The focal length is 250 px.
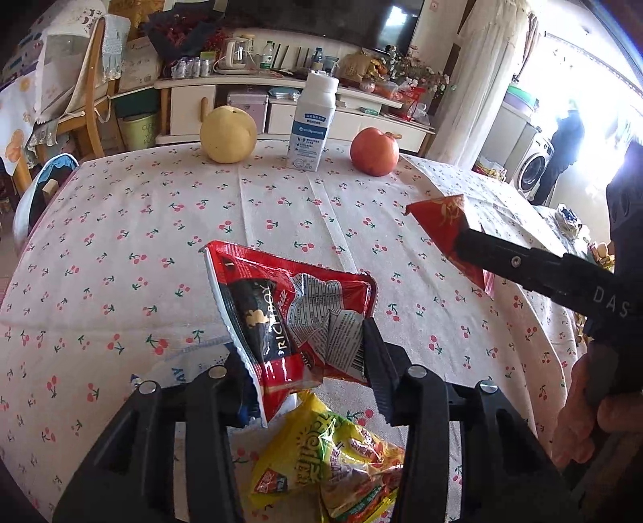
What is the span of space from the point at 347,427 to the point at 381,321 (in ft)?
0.320

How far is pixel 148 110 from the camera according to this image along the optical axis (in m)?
0.931

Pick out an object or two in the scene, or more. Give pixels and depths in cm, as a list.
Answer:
- white bottle (312, 121): 27.3 cm
- apple (375, 152): 33.1 cm
- pear (228, 135): 26.5 cm
- cherry-print tablecloth (121, 250): 17.4 cm
- yellow snack bag (334, 455): 9.3 cm
- red RICHBOX wrapper (297, 314): 11.0 cm

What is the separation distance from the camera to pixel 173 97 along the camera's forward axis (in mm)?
892

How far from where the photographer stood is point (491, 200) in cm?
45.5

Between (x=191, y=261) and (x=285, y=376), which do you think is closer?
(x=285, y=376)

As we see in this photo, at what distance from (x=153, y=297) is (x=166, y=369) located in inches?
2.45

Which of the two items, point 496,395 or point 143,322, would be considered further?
point 143,322

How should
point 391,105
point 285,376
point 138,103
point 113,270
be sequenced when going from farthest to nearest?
point 391,105 > point 138,103 > point 113,270 > point 285,376

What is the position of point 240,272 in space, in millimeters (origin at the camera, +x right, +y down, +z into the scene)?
(-31, 4, 97)

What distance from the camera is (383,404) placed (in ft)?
0.244

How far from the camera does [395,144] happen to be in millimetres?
337

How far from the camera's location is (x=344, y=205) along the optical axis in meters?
0.286

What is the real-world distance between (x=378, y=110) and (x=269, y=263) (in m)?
1.590

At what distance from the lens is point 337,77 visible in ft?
4.128

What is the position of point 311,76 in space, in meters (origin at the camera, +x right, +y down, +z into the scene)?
(-0.007, -0.230, 0.241)

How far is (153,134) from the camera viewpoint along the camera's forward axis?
105.0cm

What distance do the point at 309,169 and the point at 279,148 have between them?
0.079 meters
